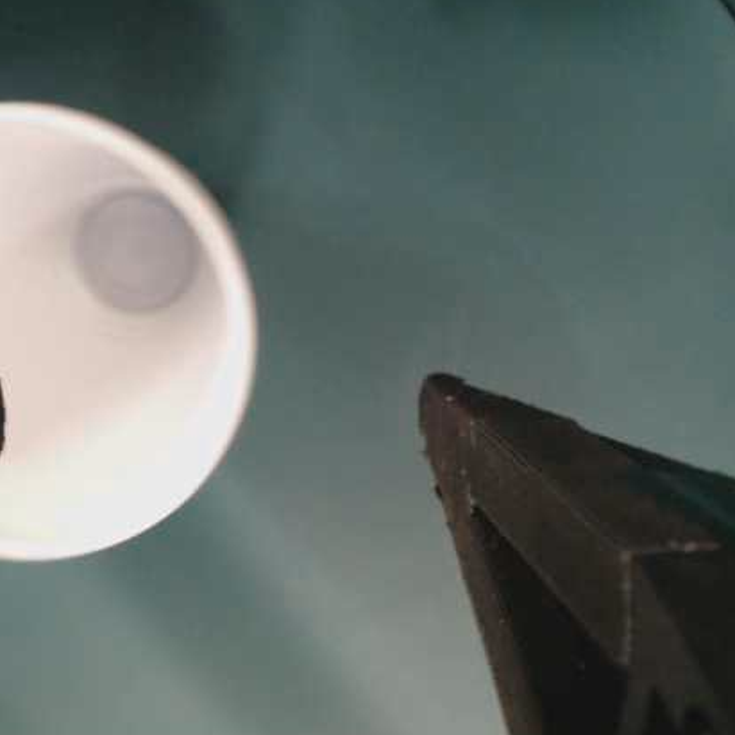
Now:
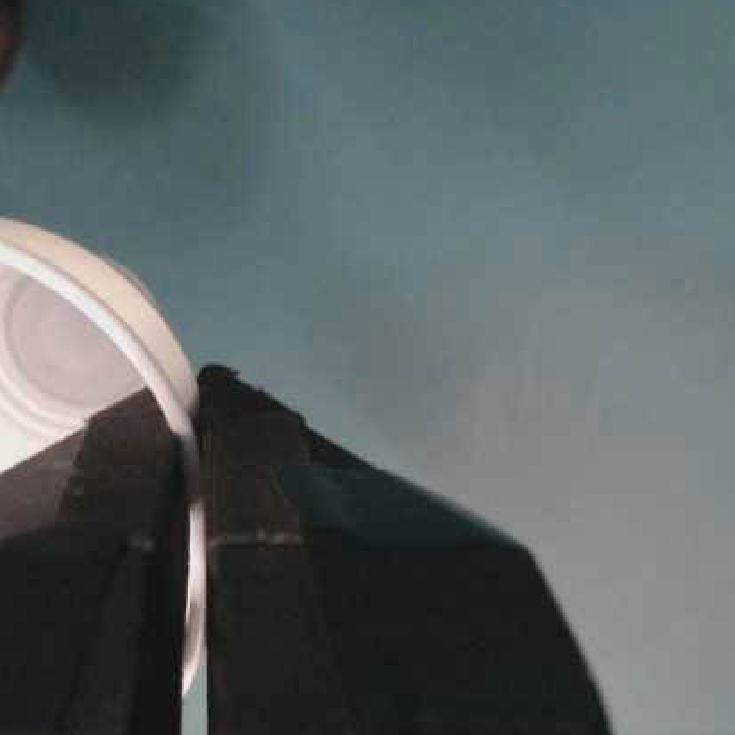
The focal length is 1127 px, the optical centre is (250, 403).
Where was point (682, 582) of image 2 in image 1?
hidden
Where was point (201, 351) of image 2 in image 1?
hidden
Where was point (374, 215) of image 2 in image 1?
[304, 172]
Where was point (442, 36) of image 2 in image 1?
out of view
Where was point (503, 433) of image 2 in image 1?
hidden
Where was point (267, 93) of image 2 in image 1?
[200, 41]
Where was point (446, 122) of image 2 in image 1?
[379, 76]
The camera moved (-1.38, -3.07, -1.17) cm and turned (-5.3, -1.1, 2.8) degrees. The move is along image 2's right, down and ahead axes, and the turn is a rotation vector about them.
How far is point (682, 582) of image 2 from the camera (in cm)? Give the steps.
In image 1: hidden, so can't triangulate
Estimated depth ~ 26.9 cm
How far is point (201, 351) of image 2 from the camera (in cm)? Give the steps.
In image 1: hidden, so can't triangulate
Estimated depth ~ 26.6 cm
